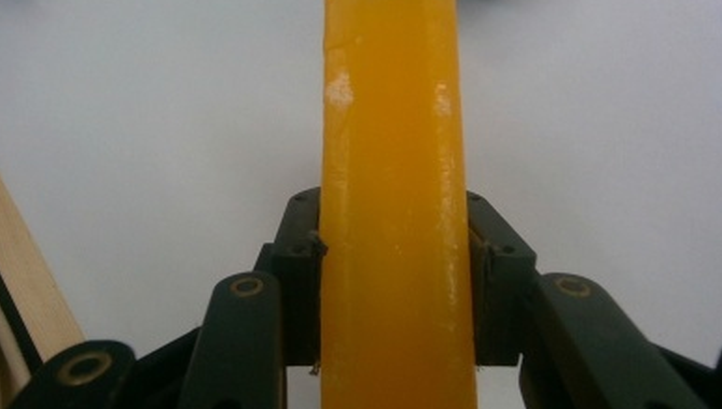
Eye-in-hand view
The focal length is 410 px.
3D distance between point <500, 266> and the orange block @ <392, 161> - 2.9 cm
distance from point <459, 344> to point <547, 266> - 13.7 cm
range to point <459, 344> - 7.7 cm
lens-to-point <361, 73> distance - 8.6 cm
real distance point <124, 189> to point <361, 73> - 17.4 cm
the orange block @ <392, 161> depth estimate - 8.3 cm
